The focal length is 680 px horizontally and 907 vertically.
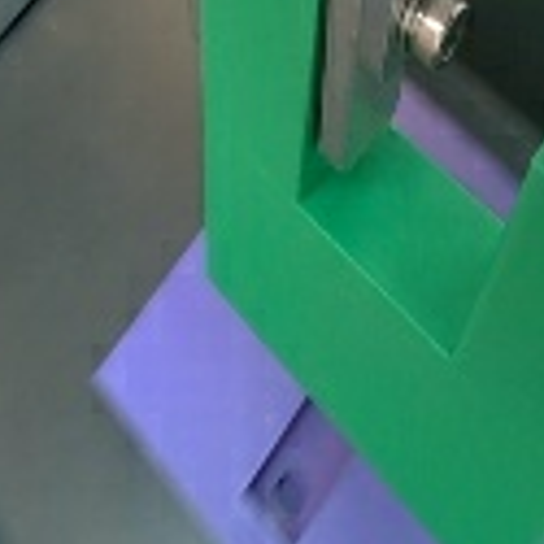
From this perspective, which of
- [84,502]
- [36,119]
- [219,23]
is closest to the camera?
[219,23]

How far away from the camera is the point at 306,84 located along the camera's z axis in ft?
0.430

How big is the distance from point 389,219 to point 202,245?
0.265 metres

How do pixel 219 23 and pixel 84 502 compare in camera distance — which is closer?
pixel 219 23

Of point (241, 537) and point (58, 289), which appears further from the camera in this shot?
point (58, 289)

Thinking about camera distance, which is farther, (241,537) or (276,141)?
(241,537)

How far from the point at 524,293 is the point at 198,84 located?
1.358 feet

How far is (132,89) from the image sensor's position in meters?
0.506

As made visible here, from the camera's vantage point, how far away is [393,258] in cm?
15.0

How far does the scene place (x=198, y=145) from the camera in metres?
0.491

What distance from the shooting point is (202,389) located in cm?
38.8

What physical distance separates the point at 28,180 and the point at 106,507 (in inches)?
7.42

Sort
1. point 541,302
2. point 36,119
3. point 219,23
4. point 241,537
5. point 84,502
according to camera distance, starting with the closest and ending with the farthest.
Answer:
point 541,302, point 219,23, point 241,537, point 84,502, point 36,119

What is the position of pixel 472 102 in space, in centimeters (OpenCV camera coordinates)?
(14.4, -9.2, 48.6)

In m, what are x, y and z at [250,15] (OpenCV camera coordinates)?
(-0.004, -0.038, 0.133)

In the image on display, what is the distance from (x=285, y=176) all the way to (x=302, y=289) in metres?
0.027

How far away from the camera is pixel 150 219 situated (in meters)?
0.478

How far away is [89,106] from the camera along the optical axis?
0.505 meters

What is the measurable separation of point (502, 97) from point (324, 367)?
14.06 inches

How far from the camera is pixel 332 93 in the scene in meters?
0.130

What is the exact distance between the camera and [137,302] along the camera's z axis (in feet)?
1.515

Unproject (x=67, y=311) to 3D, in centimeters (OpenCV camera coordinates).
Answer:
(-14.0, 2.0, 46.4)

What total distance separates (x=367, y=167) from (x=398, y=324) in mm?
30
